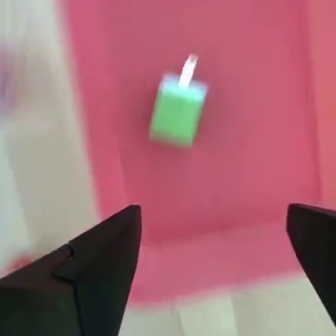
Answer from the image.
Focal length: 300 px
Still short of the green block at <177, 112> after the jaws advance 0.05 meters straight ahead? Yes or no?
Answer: Yes
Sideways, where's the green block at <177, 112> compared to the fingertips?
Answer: The lateral offset of the green block at <177, 112> from the gripper fingertips is 20 millimeters left.
